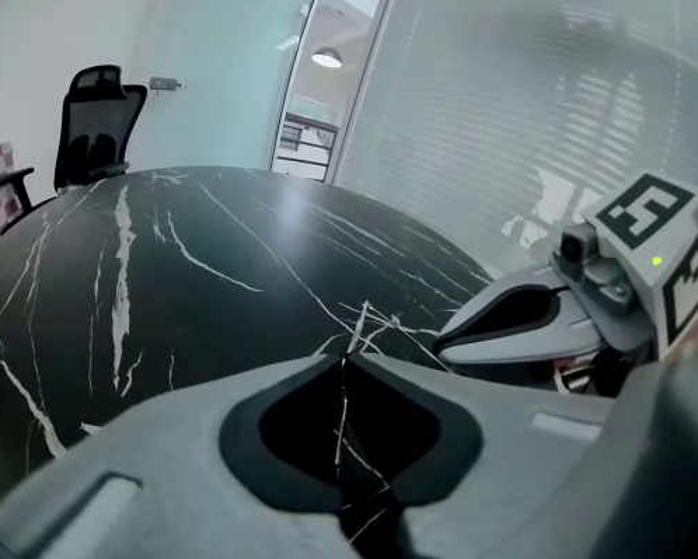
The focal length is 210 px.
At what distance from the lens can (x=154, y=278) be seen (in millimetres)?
149

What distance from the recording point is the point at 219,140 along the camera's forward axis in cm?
112.9

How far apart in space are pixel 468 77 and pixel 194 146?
1560 millimetres

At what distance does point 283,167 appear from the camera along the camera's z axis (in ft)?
6.014

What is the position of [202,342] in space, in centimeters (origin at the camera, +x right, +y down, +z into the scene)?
(-10.0, 4.6, 12.8)

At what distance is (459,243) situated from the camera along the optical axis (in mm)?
515

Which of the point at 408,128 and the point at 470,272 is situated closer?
the point at 470,272

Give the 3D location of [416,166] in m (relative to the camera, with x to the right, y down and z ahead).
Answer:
(0.205, -0.334, 0.559)

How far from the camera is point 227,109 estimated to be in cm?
102.7

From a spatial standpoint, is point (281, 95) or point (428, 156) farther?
point (281, 95)

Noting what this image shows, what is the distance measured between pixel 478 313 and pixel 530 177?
44.2 centimetres

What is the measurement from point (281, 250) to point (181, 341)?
15.0 centimetres

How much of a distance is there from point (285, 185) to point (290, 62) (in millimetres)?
1462

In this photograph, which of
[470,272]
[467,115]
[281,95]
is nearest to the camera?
[470,272]

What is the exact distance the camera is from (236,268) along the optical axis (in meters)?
0.196

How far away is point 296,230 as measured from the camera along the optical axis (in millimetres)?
297

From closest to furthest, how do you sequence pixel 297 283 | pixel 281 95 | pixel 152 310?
pixel 152 310
pixel 297 283
pixel 281 95

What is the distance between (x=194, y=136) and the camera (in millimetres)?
1008

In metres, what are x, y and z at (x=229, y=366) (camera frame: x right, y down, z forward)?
(-0.077, 0.058, 0.123)

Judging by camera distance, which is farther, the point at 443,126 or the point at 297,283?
the point at 443,126

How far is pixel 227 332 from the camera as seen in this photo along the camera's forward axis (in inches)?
5.57

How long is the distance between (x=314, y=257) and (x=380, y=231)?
7.10 inches

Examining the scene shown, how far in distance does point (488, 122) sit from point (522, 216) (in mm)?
247
